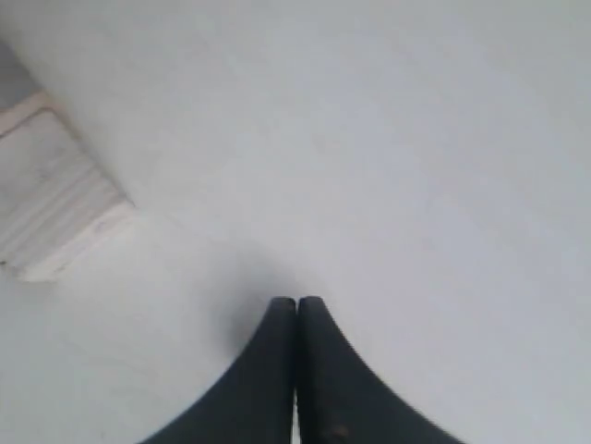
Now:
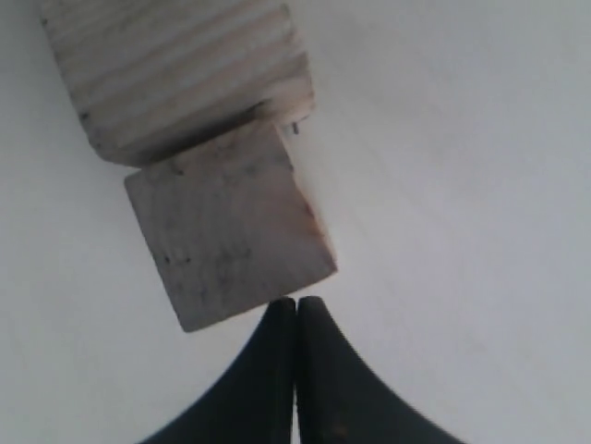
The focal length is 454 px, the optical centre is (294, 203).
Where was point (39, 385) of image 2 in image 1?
out of view
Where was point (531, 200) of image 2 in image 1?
[293, 233]
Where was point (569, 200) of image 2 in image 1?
[312, 226]
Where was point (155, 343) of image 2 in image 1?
[85, 407]
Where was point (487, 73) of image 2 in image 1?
[247, 171]
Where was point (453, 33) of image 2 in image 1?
[221, 154]
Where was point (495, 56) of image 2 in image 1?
[248, 160]
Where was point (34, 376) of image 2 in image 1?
out of view
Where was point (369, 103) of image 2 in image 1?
[185, 205]
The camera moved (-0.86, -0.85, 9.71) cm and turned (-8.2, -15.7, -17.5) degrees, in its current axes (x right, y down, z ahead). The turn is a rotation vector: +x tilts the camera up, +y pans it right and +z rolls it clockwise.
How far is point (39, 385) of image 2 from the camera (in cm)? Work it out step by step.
In image 1: out of view, so can't triangulate
Depth ~ 16.2 cm
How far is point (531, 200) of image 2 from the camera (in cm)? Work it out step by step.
In image 1: (293, 233)
Lens distortion: small
With the camera's turn undone = (293, 233) rotated by (8.2, 15.7, 17.5) degrees = (419, 186)
Parallax in x = 419 - 531 = -112 px
Pixels from centre = 419 - 294 = 125 px
Depth = (focal length * move right - pixels from centre * move ahead) / parallax = (454 * (-0.86) - 125 * 9.71) / (-112) = (-390.44 - 1213.75) / (-112) = -1604.19 / (-112) = 14.3 cm
